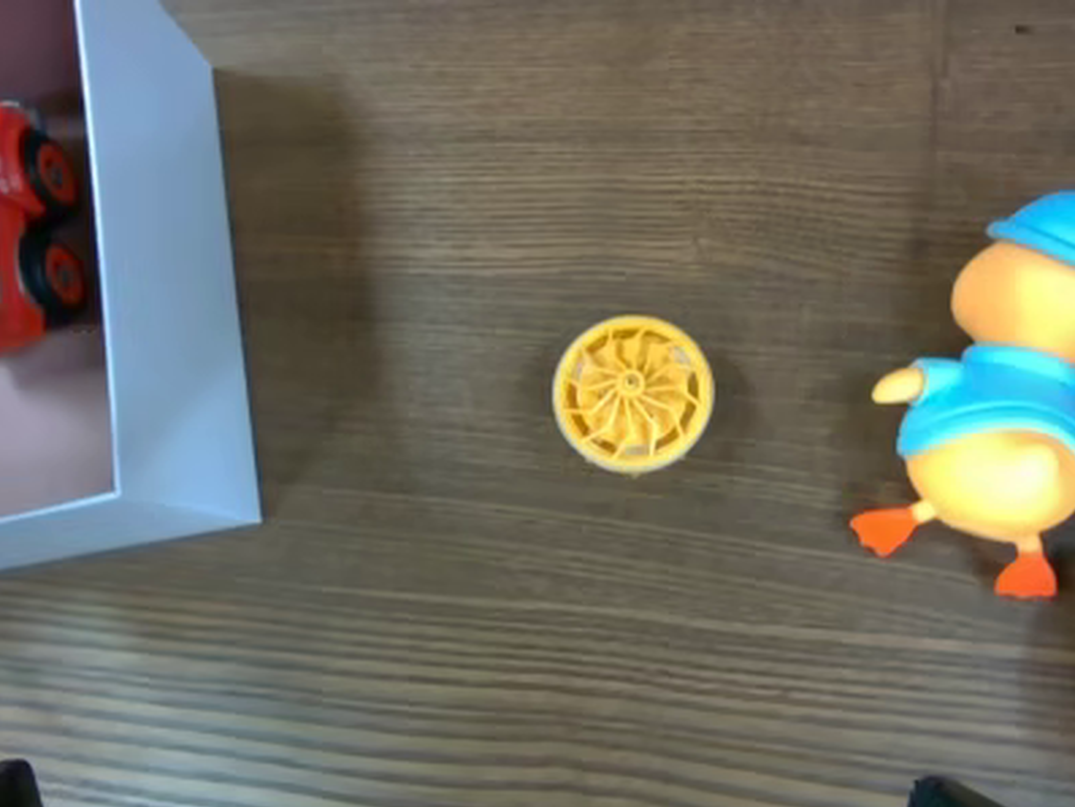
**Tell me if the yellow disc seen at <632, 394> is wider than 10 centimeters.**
No.

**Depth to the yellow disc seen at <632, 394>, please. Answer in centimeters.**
28.4 centimeters.

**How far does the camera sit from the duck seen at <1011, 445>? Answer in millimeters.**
241 millimeters.

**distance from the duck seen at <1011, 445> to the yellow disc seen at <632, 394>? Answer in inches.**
4.3 inches.

